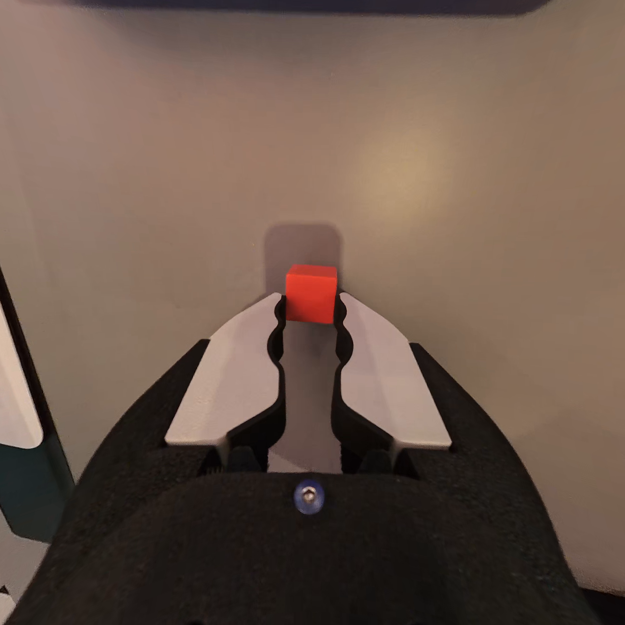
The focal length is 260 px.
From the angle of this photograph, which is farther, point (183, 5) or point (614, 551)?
point (614, 551)

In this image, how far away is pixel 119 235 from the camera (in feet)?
0.582

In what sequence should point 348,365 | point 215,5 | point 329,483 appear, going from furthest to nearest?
point 215,5 → point 348,365 → point 329,483

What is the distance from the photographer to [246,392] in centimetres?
7.5

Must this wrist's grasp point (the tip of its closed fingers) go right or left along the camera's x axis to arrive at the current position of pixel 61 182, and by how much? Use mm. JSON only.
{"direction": "left", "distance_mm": 163}

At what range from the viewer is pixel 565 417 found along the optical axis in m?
0.176

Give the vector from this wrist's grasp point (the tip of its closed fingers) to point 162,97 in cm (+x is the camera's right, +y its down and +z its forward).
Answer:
(-8.3, -11.3, 0.3)

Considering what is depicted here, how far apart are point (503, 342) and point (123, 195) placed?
0.851 ft

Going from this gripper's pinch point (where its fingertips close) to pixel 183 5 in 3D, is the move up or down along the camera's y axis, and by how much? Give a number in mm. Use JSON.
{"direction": "up", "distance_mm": 147}

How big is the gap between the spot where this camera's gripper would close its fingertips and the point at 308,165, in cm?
7.6

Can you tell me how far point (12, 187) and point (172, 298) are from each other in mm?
126

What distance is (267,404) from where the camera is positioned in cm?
7.1

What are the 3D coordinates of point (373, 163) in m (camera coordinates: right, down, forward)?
(0.033, -0.082, 0.144)

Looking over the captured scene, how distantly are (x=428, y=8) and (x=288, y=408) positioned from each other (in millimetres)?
242

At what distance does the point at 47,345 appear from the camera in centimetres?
21.8

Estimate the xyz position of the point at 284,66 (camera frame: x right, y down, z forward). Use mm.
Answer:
(-14, -126, 135)

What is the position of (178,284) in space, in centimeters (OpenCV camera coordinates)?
(-9.4, -2.0, 18.4)

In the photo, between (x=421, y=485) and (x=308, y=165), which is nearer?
(x=421, y=485)

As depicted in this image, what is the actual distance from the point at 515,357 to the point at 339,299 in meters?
0.131

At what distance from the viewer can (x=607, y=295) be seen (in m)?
0.149

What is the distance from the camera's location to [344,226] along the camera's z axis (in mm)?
157

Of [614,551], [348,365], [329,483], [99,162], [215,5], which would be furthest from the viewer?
[614,551]

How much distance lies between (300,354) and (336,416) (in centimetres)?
11.5

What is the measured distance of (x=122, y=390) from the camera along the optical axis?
22.3cm

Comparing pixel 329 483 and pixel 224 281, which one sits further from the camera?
pixel 224 281

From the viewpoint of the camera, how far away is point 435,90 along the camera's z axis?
13.0 centimetres

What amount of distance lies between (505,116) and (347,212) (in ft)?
0.286
